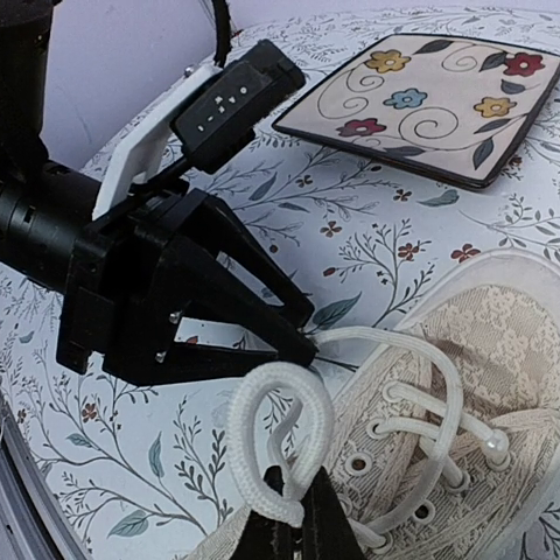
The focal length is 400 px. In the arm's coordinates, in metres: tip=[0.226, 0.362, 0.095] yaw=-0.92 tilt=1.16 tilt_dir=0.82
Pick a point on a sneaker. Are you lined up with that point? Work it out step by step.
Sneaker: pixel (460, 420)
Where the gripper would land if lowered vertically: (297, 481)
Offset right in the image ≈ 0.044 m
Offset up in the image ≈ 0.018 m
Image right, in the arm's axes = (cos(yaw), sin(yaw)) = (cos(-0.92), sin(-0.92)) = (0.606, -0.796)
Image up, in the arm's axes = (-sin(yaw), cos(yaw)) = (0.796, 0.606)
Move = offset right × image right + offset up × image up = 0.044 × (0.606, -0.796) + 0.018 × (0.796, 0.606) = (0.041, -0.024) m
New position = tip + move = (0.226, 0.362) + (0.041, -0.024) = (0.267, 0.338) m
Length of the move = √(0.041² + (-0.024)²) = 0.048 m
Lined up (within 0.02 m)? 0.048 ≥ 0.02, so no
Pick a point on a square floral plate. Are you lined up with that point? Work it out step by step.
Square floral plate: pixel (442, 107)
Where the gripper would land if lowered vertically: (297, 481)
Offset right in the image ≈ 0.104 m
Offset up in the image ≈ 0.270 m
Image right, in the arm's axes = (cos(yaw), sin(yaw)) = (cos(-0.92), sin(-0.92)) = (0.606, -0.796)
Image up, in the arm's axes = (-sin(yaw), cos(yaw)) = (0.796, 0.606)
Move = offset right × image right + offset up × image up = 0.104 × (0.606, -0.796) + 0.270 × (0.796, 0.606) = (0.278, 0.081) m
New position = tip + move = (0.226, 0.362) + (0.278, 0.081) = (0.504, 0.443) m
Length of the move = √(0.278² + 0.081²) = 0.290 m
Lined up (within 0.02 m)? 0.290 ≥ 0.02, so no
